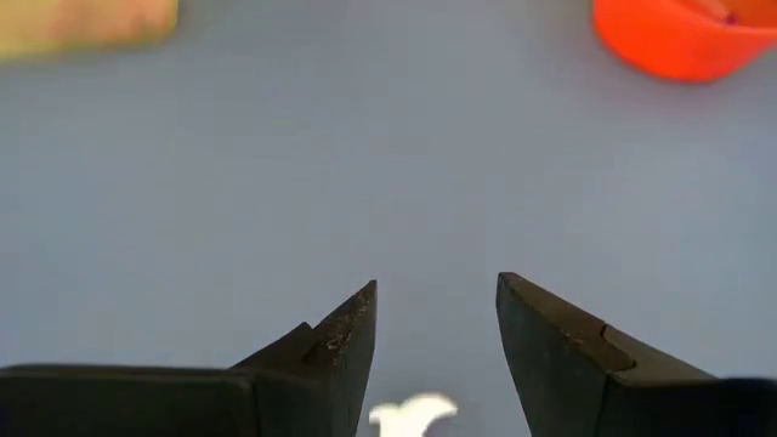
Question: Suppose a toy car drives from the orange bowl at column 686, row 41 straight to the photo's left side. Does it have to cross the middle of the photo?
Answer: Yes.

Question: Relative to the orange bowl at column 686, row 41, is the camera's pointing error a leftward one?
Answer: Yes.

